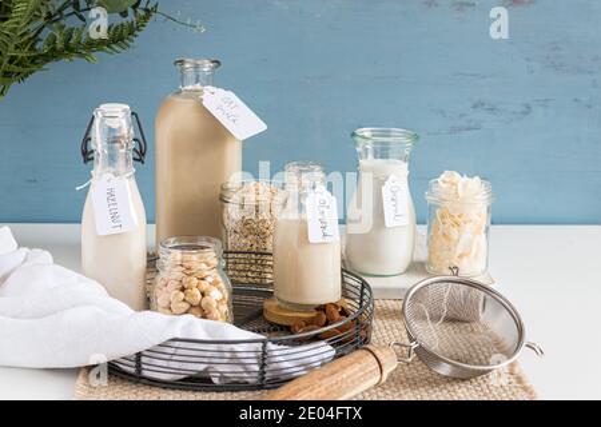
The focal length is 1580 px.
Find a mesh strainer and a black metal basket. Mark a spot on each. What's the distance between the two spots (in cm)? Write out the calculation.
Mesh strainer: at (433, 335), depth ≈ 143.6 cm
Black metal basket: at (261, 351), depth ≈ 131.2 cm
Difference across the image ≈ 15.3 cm
Depth difference = 143.6 - 131.2 = 12.4 cm
Distance = sqrt(difference across the image^2 + depth difference^2) = sqrt(15.3^2 + 12.4^2) = 19.7 cm
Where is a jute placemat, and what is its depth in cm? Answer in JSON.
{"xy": [391, 388], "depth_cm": 132.0}
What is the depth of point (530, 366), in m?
1.377
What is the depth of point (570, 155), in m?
1.835
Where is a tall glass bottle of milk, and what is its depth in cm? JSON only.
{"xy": [114, 211], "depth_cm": 143.8}
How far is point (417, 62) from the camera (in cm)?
178.6
